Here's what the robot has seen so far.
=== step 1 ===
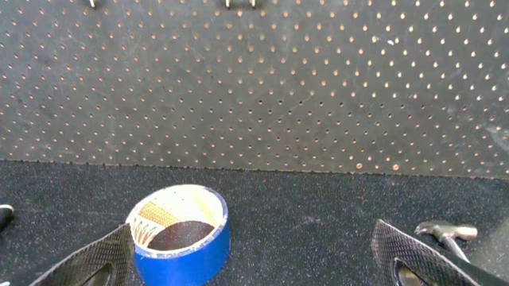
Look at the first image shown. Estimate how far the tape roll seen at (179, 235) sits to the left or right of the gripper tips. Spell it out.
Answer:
left: nine centimetres
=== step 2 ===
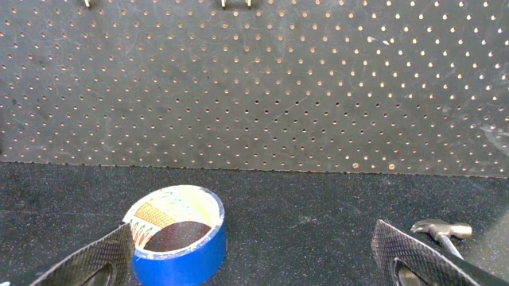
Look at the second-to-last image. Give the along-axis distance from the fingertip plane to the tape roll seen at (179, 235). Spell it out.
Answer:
ten centimetres
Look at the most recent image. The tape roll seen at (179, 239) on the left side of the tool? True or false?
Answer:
true
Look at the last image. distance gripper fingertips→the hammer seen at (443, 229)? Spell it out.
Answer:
twenty-eight centimetres
